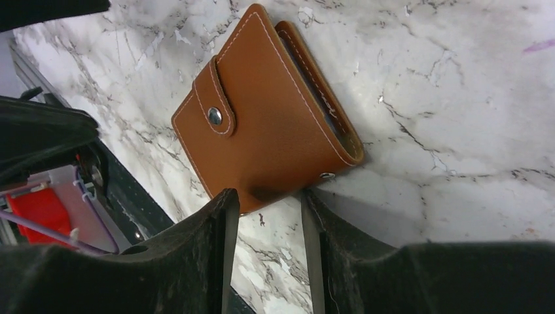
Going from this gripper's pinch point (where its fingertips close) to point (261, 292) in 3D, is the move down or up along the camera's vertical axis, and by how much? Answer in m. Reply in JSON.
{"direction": "down", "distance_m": 0.081}

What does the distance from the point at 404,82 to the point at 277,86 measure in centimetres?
5.0

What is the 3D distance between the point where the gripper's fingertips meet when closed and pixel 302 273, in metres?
0.061

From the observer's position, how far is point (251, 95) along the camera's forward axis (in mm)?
133

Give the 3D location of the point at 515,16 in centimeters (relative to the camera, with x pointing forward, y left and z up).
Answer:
(8.0, -6.7, 4.0)

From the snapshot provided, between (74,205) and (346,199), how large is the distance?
2.046ft

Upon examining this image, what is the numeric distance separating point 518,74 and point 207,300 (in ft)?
0.374

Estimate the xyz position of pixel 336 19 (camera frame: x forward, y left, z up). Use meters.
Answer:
(0.114, -0.023, 0.056)

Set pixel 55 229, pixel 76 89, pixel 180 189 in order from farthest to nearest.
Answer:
pixel 55 229 > pixel 76 89 > pixel 180 189

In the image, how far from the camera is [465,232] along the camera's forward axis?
4.17 inches

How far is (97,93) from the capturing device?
1.020 feet

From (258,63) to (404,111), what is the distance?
6.4cm

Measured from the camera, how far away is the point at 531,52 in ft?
0.262

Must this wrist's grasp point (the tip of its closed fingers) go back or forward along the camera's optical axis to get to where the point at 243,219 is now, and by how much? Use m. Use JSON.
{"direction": "forward", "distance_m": 0.050}

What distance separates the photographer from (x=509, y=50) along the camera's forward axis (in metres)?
0.083

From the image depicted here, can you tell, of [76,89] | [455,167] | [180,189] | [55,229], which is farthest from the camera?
[55,229]

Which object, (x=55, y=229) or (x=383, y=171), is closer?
(x=383, y=171)

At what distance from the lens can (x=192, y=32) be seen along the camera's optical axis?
0.570 ft

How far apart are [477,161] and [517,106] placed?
2.1 cm

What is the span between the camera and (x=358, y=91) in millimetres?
116

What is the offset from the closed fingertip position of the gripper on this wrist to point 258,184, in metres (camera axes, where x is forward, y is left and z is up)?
(0.000, 0.005, 0.005)

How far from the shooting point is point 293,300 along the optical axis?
18.9cm

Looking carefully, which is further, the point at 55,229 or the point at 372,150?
the point at 55,229

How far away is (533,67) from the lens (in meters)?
0.080

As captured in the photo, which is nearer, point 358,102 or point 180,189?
point 358,102

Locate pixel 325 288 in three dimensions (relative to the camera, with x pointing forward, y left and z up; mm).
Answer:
(68, -11, -31)
